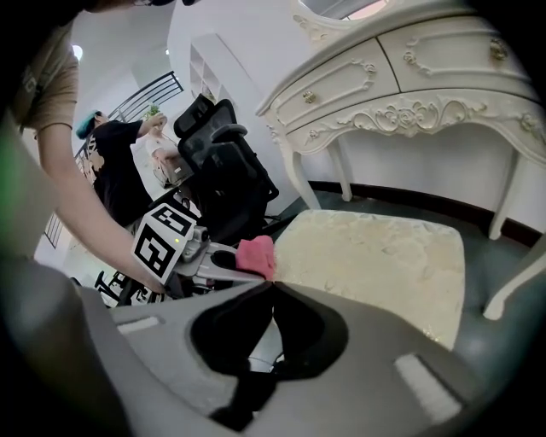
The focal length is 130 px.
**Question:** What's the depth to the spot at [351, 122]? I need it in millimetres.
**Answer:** about 248 millimetres

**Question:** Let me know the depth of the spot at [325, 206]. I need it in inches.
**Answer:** about 40.1 inches

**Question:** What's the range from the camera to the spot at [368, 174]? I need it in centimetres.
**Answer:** about 71.6 centimetres

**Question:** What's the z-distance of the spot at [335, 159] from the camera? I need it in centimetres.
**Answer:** about 72.3 centimetres

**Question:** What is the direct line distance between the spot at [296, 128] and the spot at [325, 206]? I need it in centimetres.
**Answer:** about 76.2 centimetres

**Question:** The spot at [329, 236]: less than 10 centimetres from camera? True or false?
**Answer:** false

